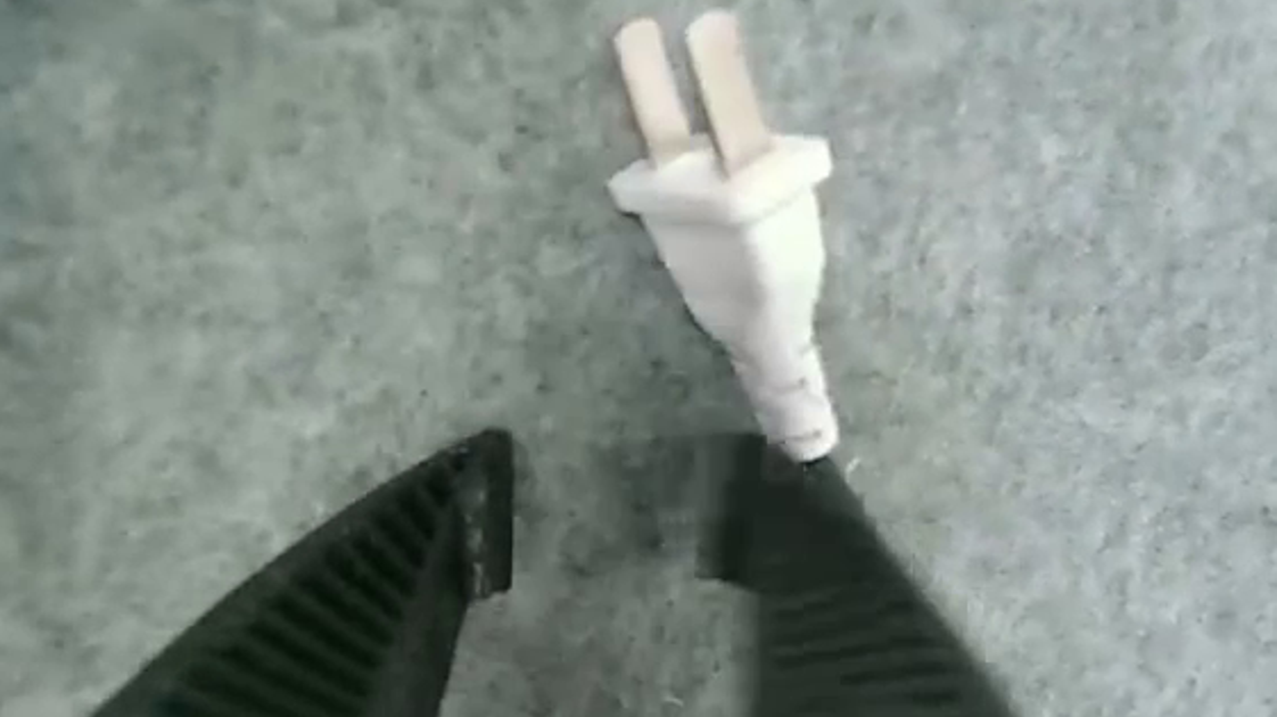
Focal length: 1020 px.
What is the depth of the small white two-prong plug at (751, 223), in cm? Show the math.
Physical size ~ 2.1 cm
Edges: (672, 274), (829, 173)
Apparent size = sqrt((829 - 672)**2 + (274 - 173)**2) = 187 px
Depth = focal length * physical size / apparent size = 1020 * 2.1 / 187 = 11.5 cm
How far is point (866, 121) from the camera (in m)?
0.128
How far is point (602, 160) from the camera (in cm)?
11.6
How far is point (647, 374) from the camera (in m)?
0.123
